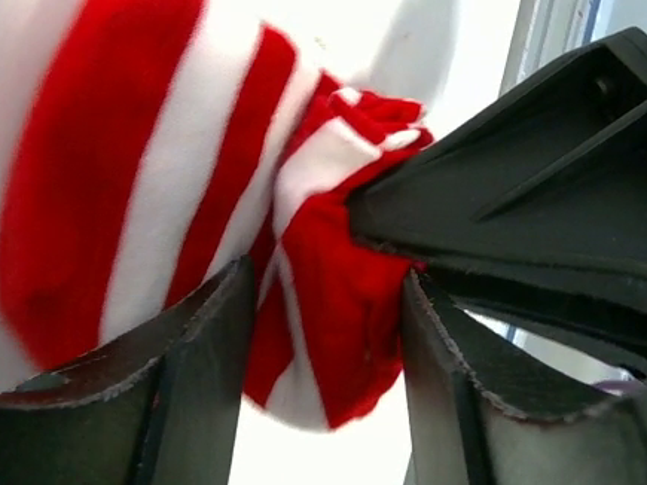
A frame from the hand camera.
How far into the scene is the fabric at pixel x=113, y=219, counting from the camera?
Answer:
Approx. 114 mm
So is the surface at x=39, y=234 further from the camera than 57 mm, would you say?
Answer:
Yes
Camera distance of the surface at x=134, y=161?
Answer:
Approx. 112 mm
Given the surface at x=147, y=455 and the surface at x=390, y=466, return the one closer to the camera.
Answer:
The surface at x=147, y=455
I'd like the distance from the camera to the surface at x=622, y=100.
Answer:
Approx. 133 mm
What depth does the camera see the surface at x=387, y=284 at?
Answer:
Approx. 137 mm
